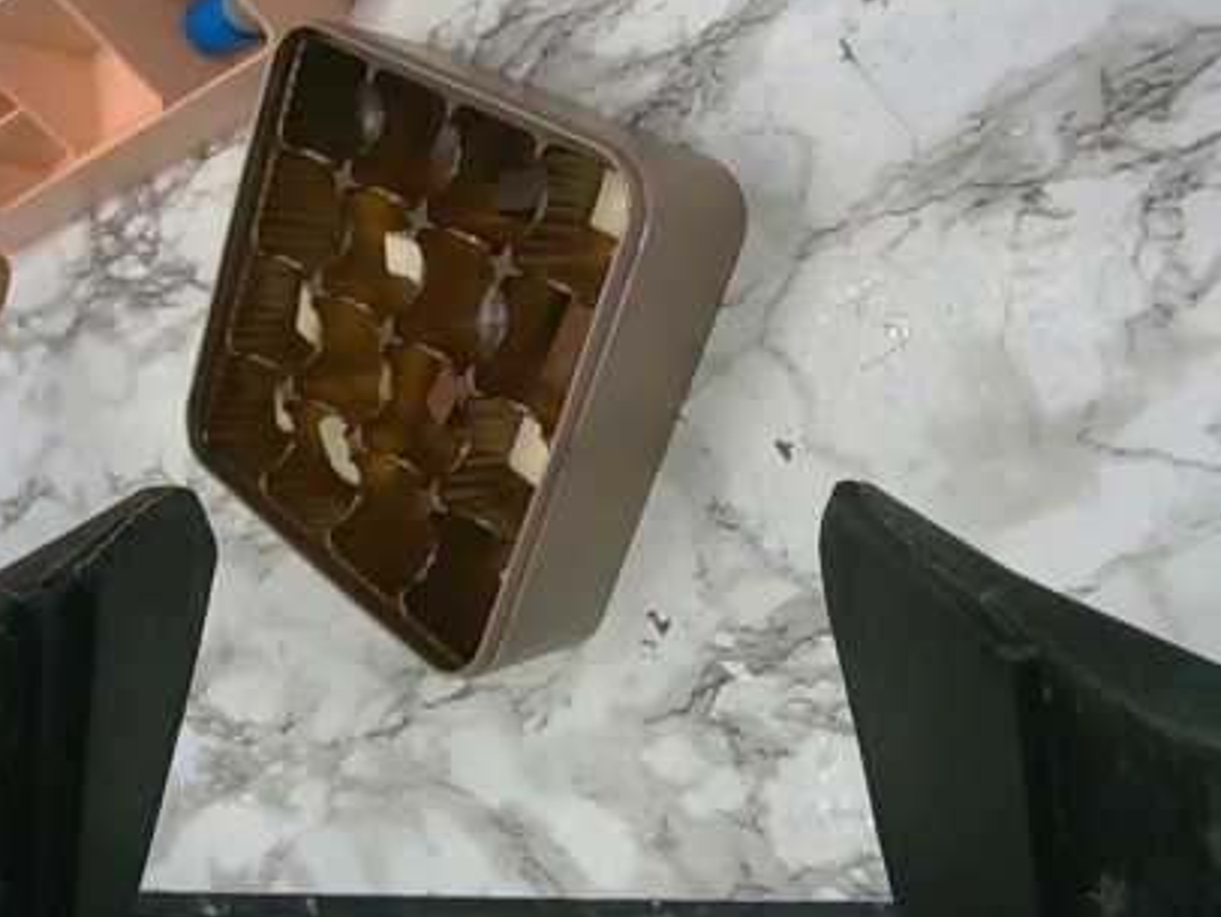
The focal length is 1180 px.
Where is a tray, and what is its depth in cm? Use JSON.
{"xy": [470, 290], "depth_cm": 40.8}
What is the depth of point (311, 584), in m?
0.525
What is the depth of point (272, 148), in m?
0.449
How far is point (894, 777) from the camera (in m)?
0.118
